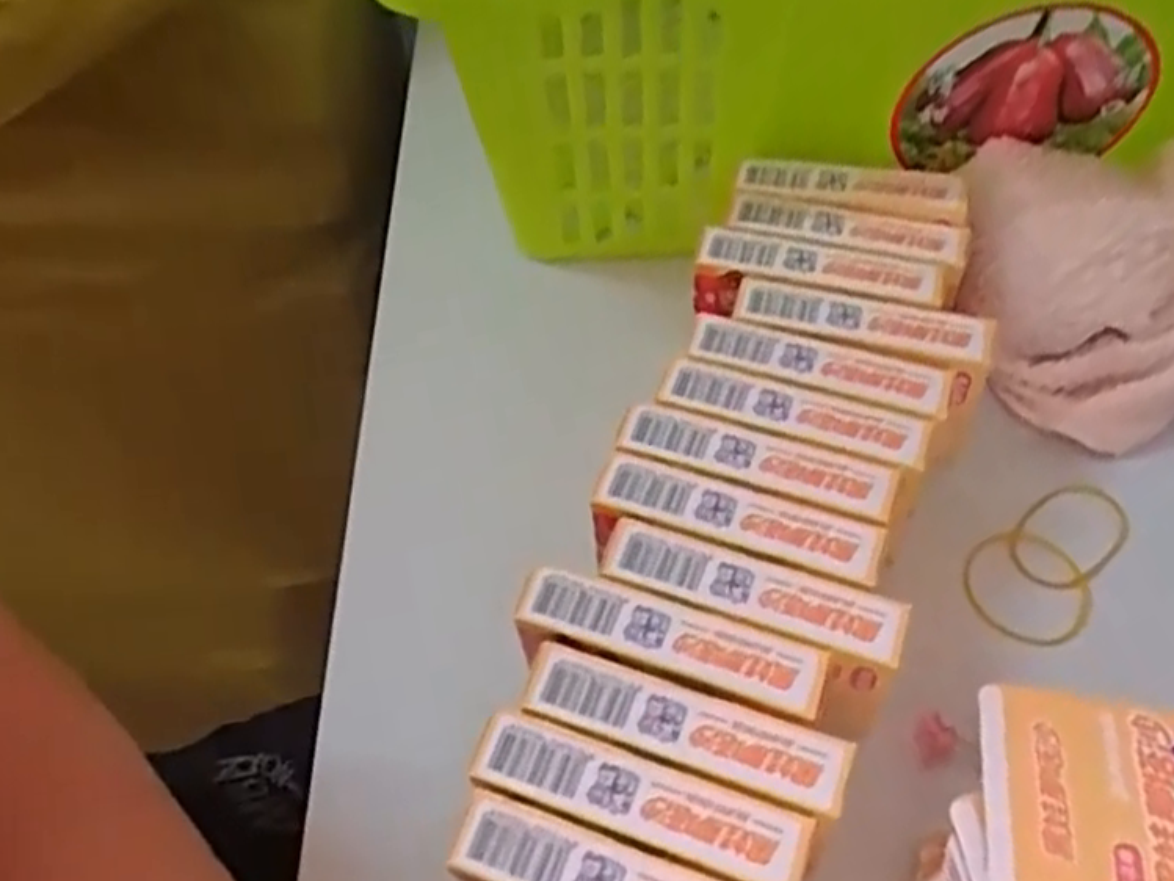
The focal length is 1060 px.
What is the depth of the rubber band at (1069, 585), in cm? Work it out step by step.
Edges: (969, 551), (1085, 626)
Physical size ≈ 5.0 cm
Size in the image = √((1085 − 969)² + (626 − 551)²) = 138 px
Distance = focal length × physical size ÷ size in the image = 1060 × 5.0 ÷ 138 = 38.4 cm
